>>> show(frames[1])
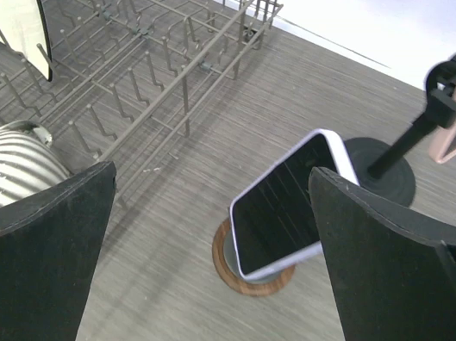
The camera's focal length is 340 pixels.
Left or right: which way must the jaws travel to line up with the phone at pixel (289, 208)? right
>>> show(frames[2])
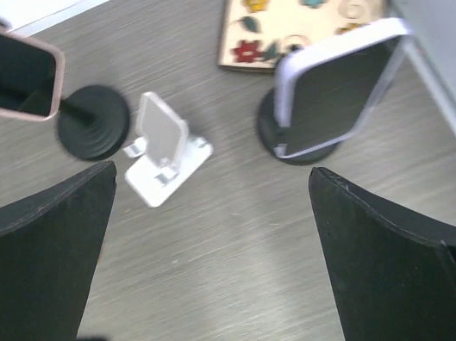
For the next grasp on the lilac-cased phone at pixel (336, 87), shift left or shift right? right
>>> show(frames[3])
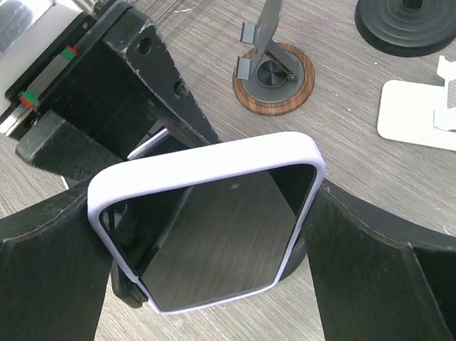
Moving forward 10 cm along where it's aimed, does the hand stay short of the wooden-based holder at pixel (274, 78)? yes
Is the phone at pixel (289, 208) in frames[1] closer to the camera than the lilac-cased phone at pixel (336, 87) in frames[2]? no
